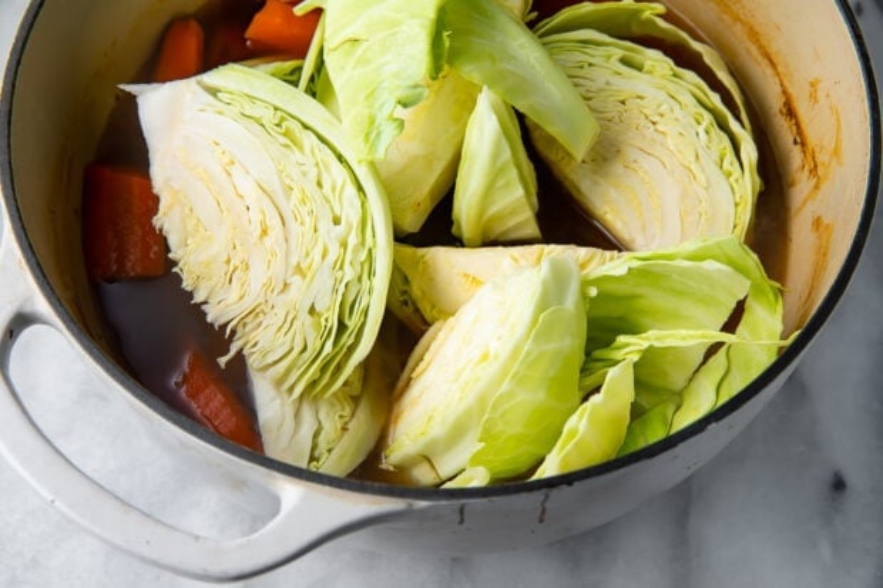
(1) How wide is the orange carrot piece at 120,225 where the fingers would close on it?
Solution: about 2.6cm
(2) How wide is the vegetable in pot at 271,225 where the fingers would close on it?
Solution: about 7.0cm
